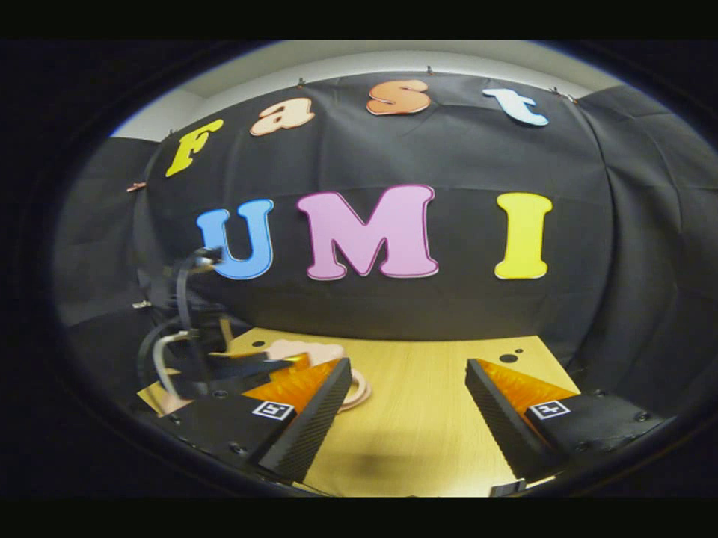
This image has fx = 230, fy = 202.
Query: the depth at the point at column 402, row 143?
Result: Depth: 50.9 cm.
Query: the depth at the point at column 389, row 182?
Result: Depth: 54.9 cm.
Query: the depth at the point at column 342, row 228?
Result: Depth: 61.2 cm.
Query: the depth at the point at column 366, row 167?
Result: Depth: 55.0 cm.
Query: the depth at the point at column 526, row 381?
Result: Depth: 8.0 cm.
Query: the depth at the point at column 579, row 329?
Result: Depth: 50.3 cm.
